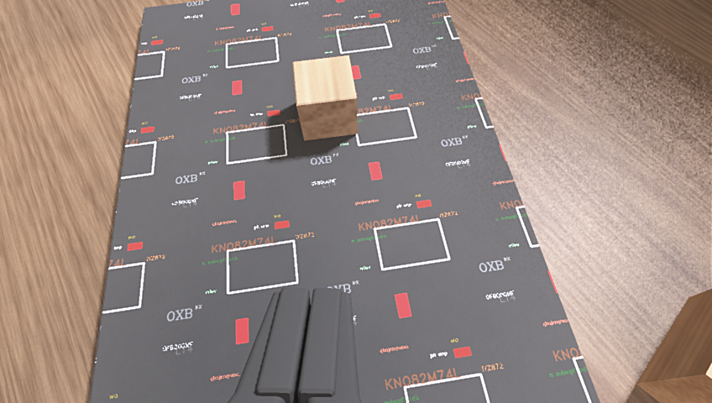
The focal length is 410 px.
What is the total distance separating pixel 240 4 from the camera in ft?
0.738

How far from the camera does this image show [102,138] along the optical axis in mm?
197

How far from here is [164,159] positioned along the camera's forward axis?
0.584 ft

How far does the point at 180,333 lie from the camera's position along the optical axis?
0.471 ft

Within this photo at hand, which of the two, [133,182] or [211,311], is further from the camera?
[133,182]

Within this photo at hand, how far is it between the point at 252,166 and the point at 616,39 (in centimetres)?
20.1

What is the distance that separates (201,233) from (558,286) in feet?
0.459

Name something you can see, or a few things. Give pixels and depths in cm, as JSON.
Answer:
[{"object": "block", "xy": [326, 97], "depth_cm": 16.1}, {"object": "book", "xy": [323, 212], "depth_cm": 16.4}]

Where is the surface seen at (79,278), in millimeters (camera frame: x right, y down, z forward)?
(-110, 31, 164)

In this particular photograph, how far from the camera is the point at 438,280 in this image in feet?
0.493

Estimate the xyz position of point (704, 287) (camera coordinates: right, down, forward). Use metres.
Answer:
(0.132, 0.033, 0.157)

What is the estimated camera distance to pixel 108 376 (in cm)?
13.8

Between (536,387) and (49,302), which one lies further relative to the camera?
(49,302)

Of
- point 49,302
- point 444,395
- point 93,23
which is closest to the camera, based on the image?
point 444,395

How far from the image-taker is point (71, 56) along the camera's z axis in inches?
8.79

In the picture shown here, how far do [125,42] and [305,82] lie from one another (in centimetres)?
13.0

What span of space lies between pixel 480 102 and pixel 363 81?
55mm

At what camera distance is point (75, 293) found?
0.530 feet
